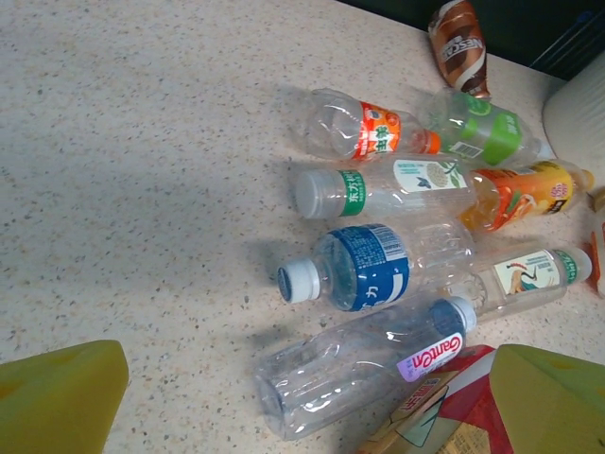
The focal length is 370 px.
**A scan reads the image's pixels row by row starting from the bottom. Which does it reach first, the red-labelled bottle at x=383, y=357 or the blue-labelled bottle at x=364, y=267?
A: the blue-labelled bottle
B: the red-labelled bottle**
B

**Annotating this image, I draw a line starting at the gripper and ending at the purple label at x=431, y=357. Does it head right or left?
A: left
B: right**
B

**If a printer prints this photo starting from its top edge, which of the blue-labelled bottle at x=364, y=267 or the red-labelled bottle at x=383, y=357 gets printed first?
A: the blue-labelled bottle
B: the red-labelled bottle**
A

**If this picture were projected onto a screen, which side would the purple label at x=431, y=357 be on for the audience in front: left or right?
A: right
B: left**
A

